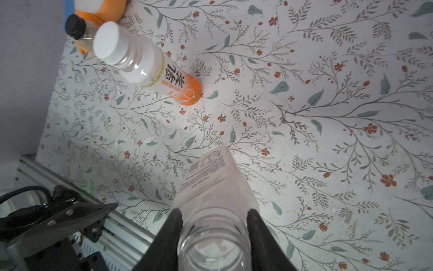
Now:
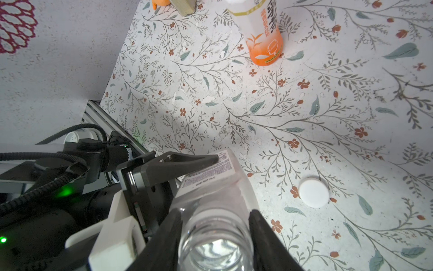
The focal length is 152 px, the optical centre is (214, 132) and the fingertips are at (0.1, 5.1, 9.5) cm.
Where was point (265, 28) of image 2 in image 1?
[171, 88]
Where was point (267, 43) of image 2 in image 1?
[183, 93]
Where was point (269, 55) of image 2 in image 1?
[189, 99]
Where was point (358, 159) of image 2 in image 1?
[267, 173]
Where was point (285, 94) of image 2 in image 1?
[210, 128]
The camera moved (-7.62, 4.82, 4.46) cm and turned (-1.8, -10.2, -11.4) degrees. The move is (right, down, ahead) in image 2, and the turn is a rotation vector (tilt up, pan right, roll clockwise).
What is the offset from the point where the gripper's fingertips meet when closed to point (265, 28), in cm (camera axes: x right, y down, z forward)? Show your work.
Match in image 1: (171, 88)
Lens distortion: small
With the camera's turn undone = (171, 88) rotated by (1.8, 10.2, 11.4) degrees = (208, 79)
Parallax in x = 208 − 265 = -57 px
Pixels from centre = 208 − 214 = -6 px
Depth = (focal length × move right − pixels from centre × move ahead) / parallax = (152 × (-7.62) − (-6) × 4.46) / (-57) = (-1158.24 − (-26.76)) / (-57) = -1131.48 / (-57) = 19.9 cm
Right of the camera ≈ 6.6 cm
Down from the camera ≈ -12.8 cm
Offset = (right, down, depth) − fingertips = (6.6, -12.8, 19.9) − (0.1, 5.1, 9.5) = (6.5, -17.9, 10.4) cm
Between the fingers? no
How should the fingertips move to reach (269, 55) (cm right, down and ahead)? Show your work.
Match in image 1: (189, 99)
Lens distortion: small
With the camera's turn undone = (189, 99) rotated by (1.8, 10.2, 11.4) degrees = (223, 93)
Parallax in x = 223 − 269 = -46 px
Pixels from centre = 223 − 214 = 9 px
Depth = (focal length × move right − pixels from centre × move ahead) / parallax = (152 × (-7.62) − 9 × 4.46) / (-46) = (-1158.24 − 40.14) / (-46) = -1198.38 / (-46) = 26.1 cm
Right of the camera ≈ 9.4 cm
Down from the camera ≈ -12.3 cm
Offset = (right, down, depth) − fingertips = (9.4, -12.3, 26.1) − (0.1, 5.1, 9.5) = (9.3, -17.4, 16.6) cm
Between the fingers? no
